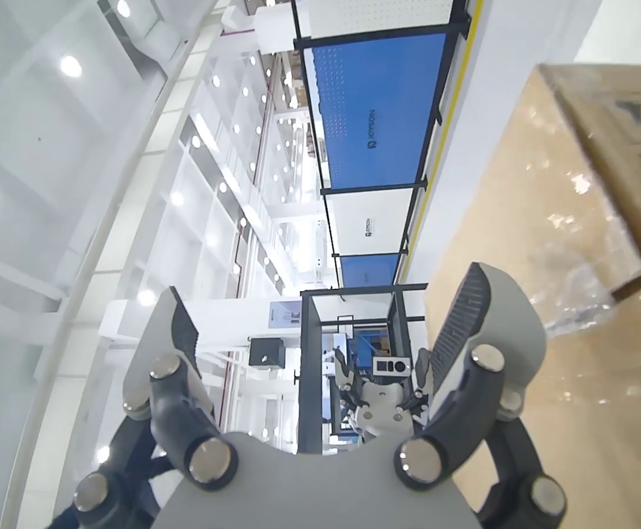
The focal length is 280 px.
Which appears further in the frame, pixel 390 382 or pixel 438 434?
pixel 390 382

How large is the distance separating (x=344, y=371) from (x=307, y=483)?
0.333 m

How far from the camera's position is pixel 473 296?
87 mm

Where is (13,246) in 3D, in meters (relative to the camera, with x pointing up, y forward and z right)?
(0.166, 2.808, -3.124)

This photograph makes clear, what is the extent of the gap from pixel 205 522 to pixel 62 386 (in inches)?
154.38

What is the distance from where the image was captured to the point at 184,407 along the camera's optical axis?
74 millimetres

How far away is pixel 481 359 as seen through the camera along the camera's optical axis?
0.233 ft

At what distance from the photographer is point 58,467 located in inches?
99.46

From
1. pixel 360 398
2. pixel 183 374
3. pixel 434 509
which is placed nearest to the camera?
pixel 434 509

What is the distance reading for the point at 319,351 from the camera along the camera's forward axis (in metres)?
1.107

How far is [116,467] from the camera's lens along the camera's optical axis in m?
0.070

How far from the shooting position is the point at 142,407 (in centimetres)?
8.0

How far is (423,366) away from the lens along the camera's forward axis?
1.145 feet

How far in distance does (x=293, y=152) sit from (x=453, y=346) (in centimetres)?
687.0

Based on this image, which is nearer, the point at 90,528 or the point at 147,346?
the point at 90,528

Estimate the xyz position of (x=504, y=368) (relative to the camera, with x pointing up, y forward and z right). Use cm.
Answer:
(-2.8, 7.1, 4.7)

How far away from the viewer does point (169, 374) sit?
81mm

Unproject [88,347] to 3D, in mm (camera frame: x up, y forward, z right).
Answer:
(-866, 2925, -2369)

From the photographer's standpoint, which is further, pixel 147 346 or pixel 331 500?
pixel 147 346

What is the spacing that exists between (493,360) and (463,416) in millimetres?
16

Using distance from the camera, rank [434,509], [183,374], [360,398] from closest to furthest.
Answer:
[434,509] → [183,374] → [360,398]

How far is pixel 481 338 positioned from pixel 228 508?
70 mm
